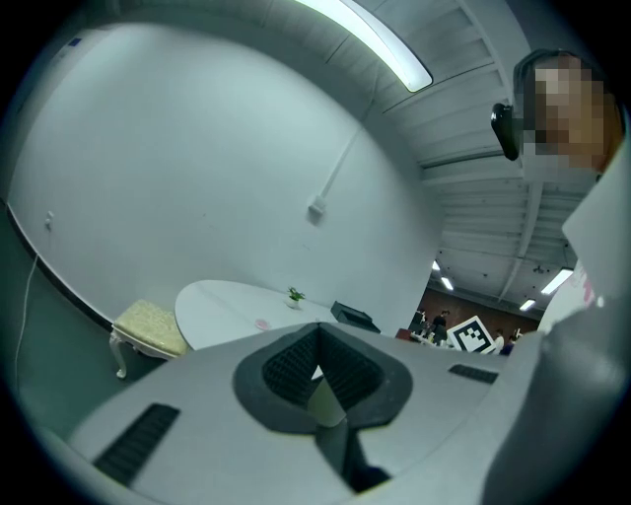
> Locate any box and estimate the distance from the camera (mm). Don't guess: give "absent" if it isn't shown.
(353,316), 851 mm
